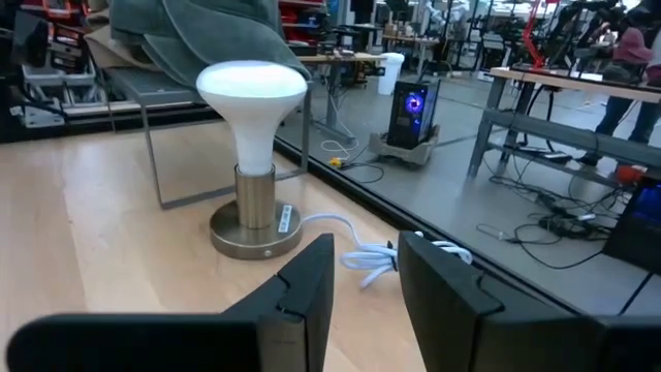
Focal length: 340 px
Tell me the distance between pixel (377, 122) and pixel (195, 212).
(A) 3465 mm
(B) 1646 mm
A
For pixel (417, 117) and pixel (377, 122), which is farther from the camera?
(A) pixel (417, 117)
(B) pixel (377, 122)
B
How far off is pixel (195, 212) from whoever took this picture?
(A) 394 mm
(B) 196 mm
A
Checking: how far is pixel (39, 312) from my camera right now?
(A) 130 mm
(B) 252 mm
B
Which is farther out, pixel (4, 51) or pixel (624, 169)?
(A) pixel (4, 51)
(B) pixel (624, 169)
B
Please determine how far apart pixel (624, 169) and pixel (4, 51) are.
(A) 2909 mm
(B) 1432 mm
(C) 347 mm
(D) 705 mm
A
